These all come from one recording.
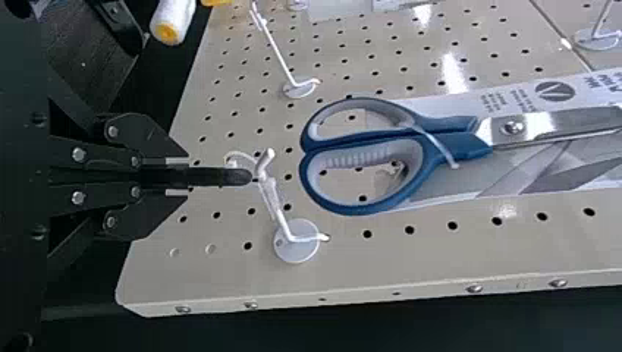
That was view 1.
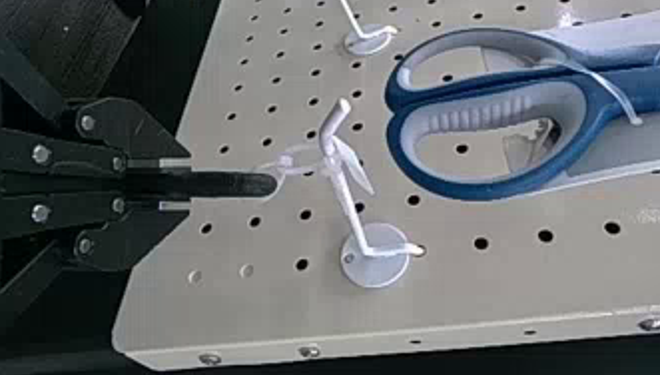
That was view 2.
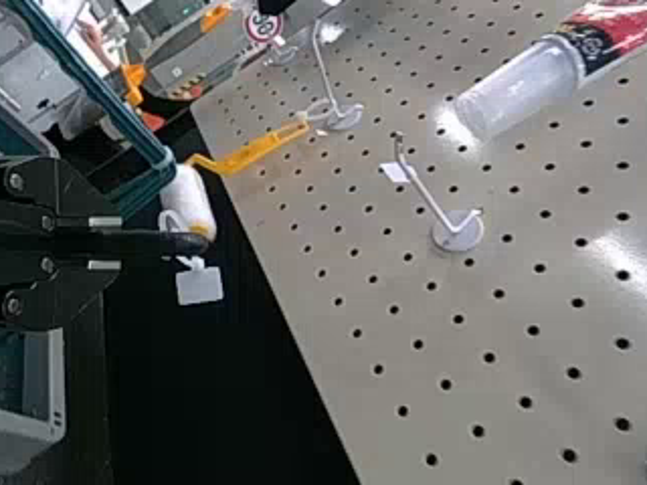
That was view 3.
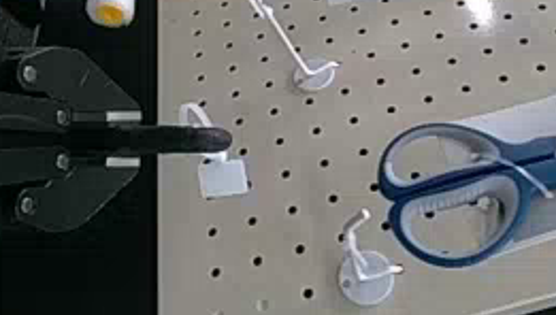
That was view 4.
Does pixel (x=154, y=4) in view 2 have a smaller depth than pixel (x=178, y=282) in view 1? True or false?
False.
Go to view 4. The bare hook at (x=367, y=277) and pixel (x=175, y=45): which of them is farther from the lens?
pixel (x=175, y=45)
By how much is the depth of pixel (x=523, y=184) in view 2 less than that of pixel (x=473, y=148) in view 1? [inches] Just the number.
1.3
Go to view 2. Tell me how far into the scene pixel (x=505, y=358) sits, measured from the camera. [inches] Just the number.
7.6
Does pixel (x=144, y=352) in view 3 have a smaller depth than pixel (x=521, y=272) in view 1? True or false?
False.
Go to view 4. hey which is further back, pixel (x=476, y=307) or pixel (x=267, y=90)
pixel (x=267, y=90)
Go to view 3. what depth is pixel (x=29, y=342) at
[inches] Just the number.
10.1
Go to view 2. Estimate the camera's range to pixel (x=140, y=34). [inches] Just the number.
27.6
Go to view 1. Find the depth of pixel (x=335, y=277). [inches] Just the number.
8.2
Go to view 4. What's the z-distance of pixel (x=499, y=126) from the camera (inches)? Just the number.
8.7
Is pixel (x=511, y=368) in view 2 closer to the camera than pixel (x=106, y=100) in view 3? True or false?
True.
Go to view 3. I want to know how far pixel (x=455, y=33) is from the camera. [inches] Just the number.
17.2
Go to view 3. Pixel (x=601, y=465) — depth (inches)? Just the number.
8.3
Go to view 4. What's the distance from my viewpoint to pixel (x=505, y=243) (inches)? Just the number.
7.4
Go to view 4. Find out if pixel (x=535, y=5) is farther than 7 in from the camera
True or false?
True.
